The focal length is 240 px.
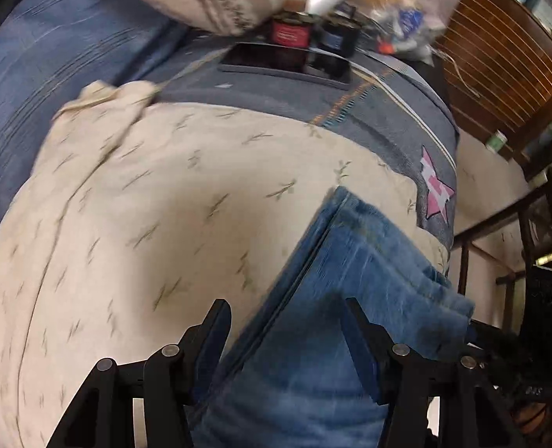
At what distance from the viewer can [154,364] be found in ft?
0.200

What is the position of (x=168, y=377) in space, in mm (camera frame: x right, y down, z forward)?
(-33, 45, 56)

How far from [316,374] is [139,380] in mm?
84

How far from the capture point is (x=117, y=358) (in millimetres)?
98

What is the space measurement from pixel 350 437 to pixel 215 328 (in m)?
0.098

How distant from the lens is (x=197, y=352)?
0.228ft

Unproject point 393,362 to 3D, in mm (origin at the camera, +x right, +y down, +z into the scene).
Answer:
(38, 44, 62)

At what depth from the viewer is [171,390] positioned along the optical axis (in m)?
0.051

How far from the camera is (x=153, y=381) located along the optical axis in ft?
0.176

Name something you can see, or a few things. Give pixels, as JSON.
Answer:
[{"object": "cream cloth", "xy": [145, 209]}]

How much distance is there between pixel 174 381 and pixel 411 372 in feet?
0.238

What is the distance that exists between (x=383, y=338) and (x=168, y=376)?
0.243 ft

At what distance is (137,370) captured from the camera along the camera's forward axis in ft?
0.204

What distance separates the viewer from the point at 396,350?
0.066 meters

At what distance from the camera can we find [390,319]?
115 millimetres
